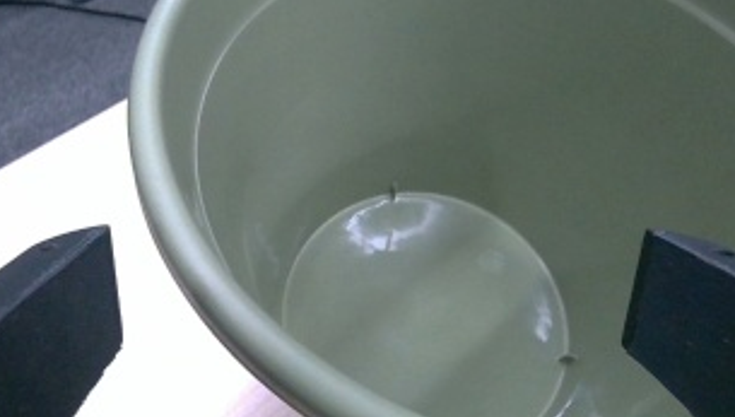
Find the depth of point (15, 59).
52.9 inches
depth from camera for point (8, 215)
13.0 inches
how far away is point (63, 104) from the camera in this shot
50.0 inches
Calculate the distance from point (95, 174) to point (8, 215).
2.4 inches
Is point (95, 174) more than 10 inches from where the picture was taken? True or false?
true
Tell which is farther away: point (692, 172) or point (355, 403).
point (692, 172)
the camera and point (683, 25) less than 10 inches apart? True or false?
true
